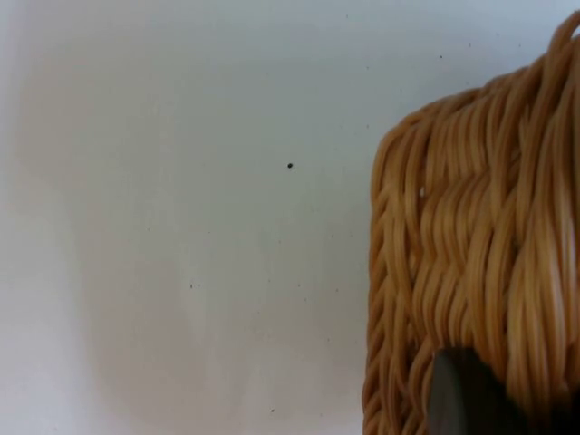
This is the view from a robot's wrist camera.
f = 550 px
Compute the depth of the woven wall at column 481, row 263 in camera coordinates. Round it.
around 11 cm

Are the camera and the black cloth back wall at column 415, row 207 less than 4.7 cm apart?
not visible

Let me check the distance from point column 31, row 410 to point column 110, row 250. Round it.
around 7 cm

